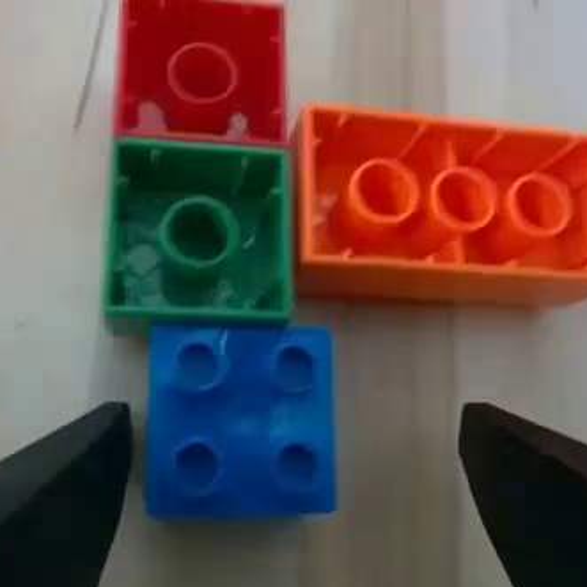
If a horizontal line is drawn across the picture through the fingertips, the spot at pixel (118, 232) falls above it.
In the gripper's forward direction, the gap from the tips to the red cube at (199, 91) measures 0.02 metres.
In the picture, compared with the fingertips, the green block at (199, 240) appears higher.
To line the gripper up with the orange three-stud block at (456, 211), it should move 0.03 metres to the right and 0.04 metres up.
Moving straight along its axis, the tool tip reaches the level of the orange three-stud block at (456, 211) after 0.02 metres.
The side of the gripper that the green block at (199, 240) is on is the left.
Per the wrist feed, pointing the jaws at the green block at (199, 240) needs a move up.
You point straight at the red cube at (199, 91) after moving 0.02 metres to the left and 0.06 metres up.
